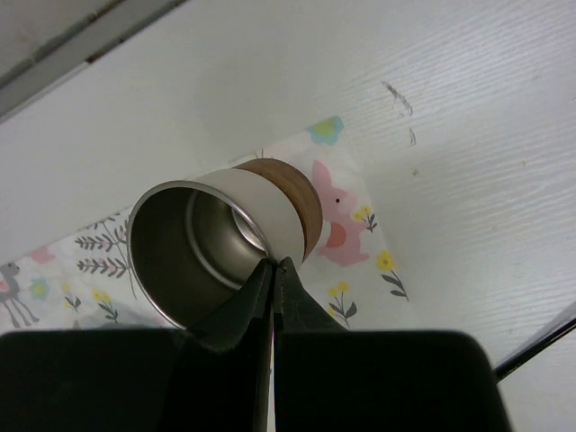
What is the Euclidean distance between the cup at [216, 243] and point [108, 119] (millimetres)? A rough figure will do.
171 mm
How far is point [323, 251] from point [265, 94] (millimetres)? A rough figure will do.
120 mm
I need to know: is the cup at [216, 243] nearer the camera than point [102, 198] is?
yep
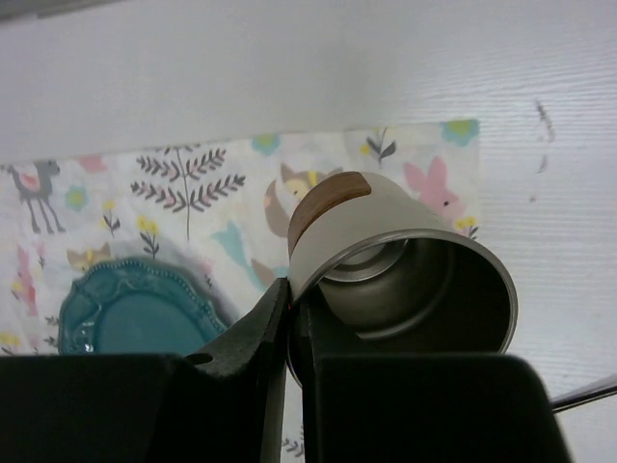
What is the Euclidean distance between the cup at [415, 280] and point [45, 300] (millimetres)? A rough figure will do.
397 mm
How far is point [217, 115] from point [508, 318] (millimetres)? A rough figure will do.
255 mm
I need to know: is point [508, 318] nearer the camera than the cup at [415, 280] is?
yep
